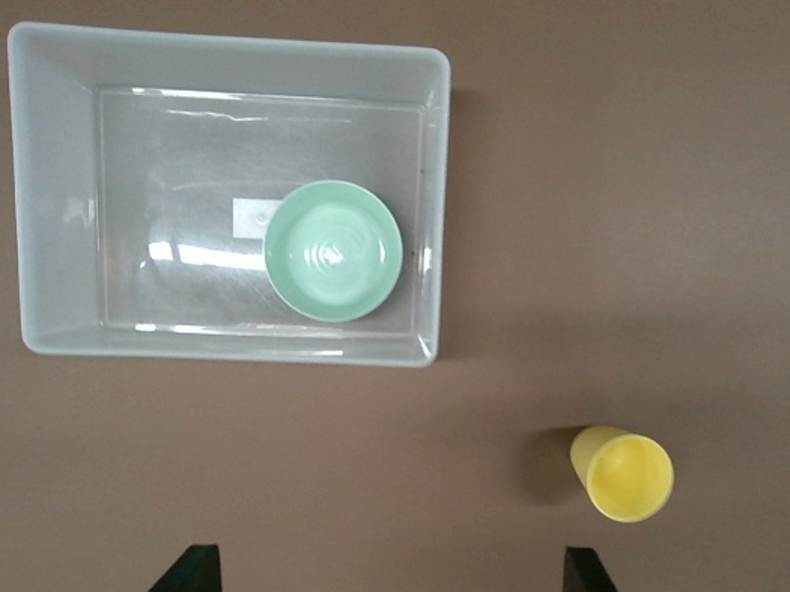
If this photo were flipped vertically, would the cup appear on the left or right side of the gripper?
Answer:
right
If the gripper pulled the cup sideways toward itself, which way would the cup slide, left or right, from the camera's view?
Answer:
left
